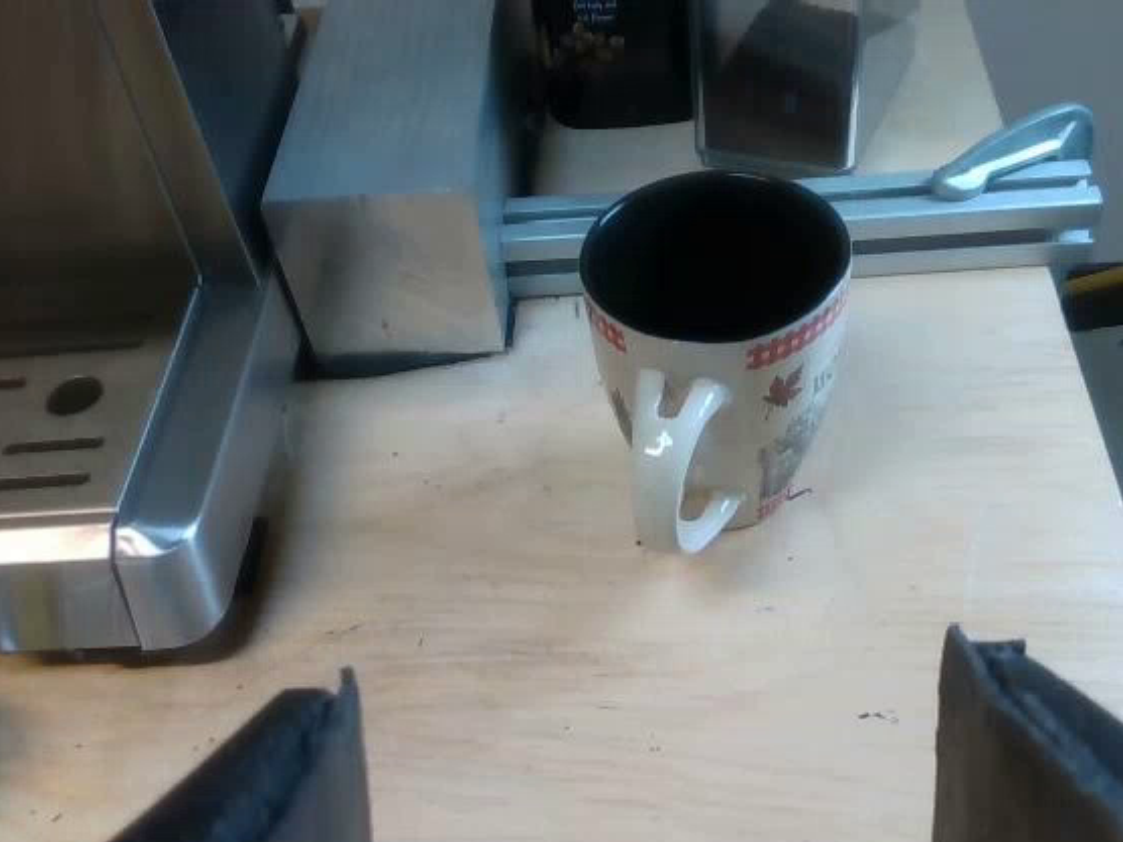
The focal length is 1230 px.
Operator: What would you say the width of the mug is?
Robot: 75 mm
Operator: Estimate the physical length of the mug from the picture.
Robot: 117 mm
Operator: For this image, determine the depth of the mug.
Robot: 384 mm
